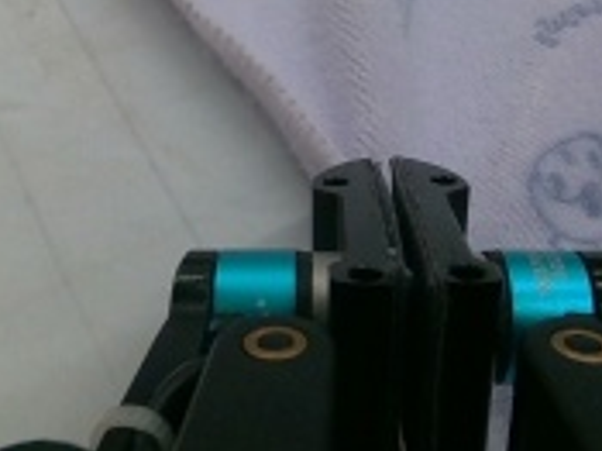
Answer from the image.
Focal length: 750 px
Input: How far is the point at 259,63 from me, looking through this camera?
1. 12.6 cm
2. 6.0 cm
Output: 1
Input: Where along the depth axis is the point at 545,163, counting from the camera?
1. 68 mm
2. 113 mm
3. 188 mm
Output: 2
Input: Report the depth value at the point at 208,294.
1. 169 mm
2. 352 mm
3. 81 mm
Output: 3
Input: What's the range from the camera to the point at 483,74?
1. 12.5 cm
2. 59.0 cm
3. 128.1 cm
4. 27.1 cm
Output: 1
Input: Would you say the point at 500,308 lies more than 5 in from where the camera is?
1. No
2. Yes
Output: 1
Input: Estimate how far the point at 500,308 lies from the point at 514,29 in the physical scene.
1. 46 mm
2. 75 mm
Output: 2
